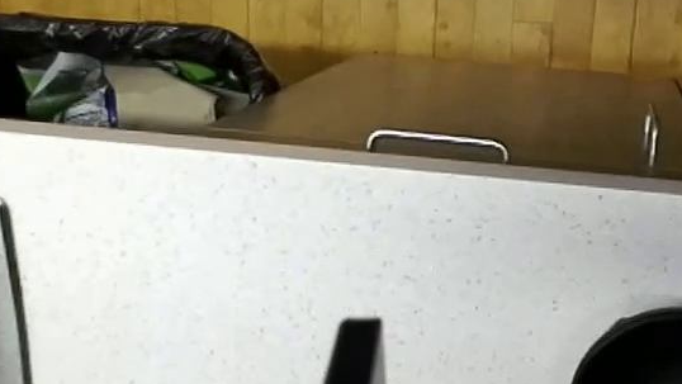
The point at <100, 95> has a depth from the camera of 1.06 m.
The extra depth of the point at <652, 42> over the point at <351, 264> is 0.72 m.
From the lens, the point at <564, 180> is about 0.54 m away.
Of the two, the point at <512, 176> and the point at <596, 62>, the farther is the point at <596, 62>.
